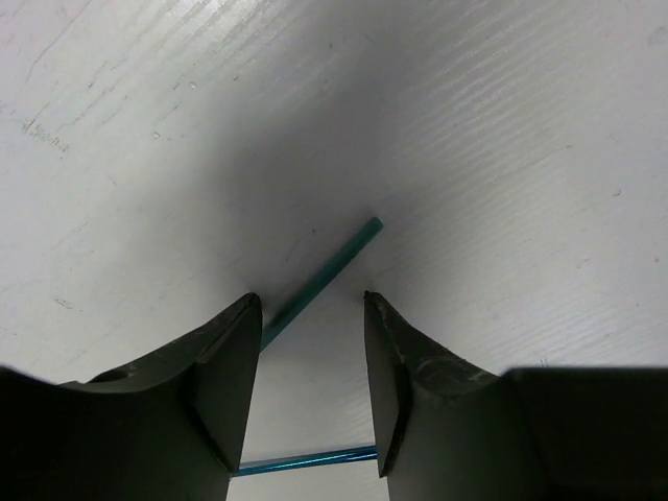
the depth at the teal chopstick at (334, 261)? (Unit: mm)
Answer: Approx. 137 millimetres.
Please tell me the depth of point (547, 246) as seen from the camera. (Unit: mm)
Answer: Approx. 135 millimetres.
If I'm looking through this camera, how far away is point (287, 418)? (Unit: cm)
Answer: Approx. 18.6 centimetres.
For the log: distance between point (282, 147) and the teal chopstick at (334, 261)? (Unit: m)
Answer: Approx. 0.042 metres.
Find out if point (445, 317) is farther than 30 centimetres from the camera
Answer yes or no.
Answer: No.
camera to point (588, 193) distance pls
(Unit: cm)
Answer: Approx. 12.4 centimetres.
